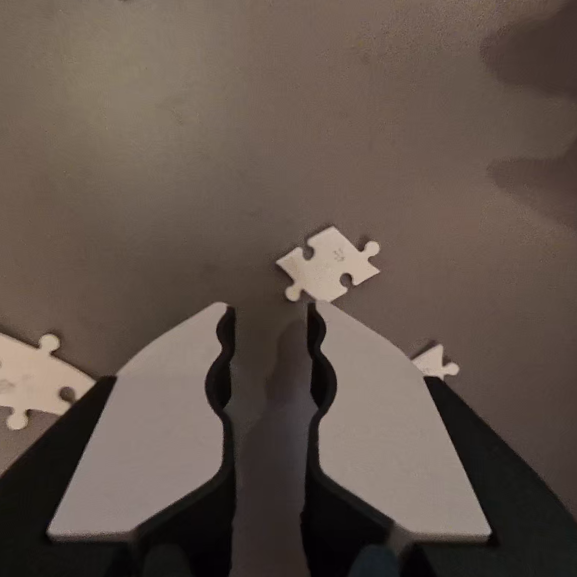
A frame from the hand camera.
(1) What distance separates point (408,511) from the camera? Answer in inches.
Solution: 2.4
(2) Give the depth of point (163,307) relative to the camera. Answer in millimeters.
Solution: 147
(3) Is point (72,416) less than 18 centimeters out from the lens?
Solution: yes
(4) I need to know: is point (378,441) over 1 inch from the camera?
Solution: yes
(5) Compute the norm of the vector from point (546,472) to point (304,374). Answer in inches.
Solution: 6.0
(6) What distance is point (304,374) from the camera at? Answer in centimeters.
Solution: 16.6
